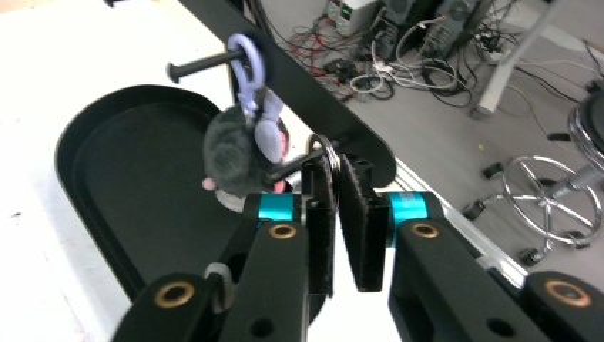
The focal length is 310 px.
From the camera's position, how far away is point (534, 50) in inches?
66.13

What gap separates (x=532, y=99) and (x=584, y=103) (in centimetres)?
80.3

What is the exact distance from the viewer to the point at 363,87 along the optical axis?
53.48 inches

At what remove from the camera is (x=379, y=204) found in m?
0.079

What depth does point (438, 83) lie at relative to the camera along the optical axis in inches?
55.81

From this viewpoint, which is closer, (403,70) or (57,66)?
(57,66)

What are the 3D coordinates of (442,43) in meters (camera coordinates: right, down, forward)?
(0.648, -0.586, 1.419)

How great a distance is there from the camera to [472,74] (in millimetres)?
1494

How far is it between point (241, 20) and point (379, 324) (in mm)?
249

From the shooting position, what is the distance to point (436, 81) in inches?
56.04

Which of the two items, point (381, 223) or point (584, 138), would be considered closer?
point (381, 223)

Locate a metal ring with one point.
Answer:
(324,146)

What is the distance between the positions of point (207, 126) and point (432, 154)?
1.076m

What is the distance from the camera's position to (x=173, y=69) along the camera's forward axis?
0.127 metres

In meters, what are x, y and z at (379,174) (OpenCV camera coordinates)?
(0.026, 0.001, 0.105)

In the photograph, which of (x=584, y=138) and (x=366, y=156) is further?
(x=584, y=138)

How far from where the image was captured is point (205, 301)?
0.170ft

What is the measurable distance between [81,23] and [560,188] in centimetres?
133.3
